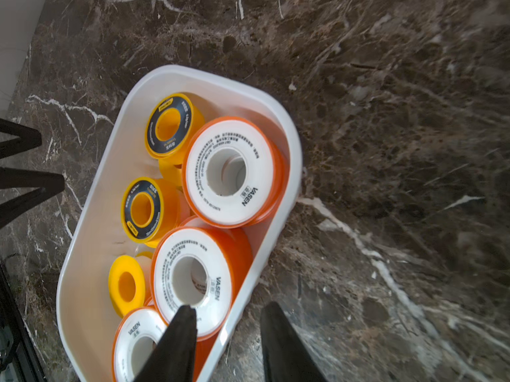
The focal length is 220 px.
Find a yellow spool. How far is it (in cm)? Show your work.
Position in the image: (176, 119)
Opposite edges: (155, 158), (188, 98)
Span in pixels = sqrt((188 - 155)^2 + (158 - 98)^2) = 68 px
Actual span: about 5.5 cm
Depth = focal length * actual span / span in pixels = 220 * 5.5 / 68 = 17.8 cm
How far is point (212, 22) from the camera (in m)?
0.241
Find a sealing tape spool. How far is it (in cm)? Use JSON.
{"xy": [234, 172], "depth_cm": 16.0}
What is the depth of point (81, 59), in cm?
35.9
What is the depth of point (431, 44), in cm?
15.0
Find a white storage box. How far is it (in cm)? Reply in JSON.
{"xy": [88, 318], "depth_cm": 21.7}
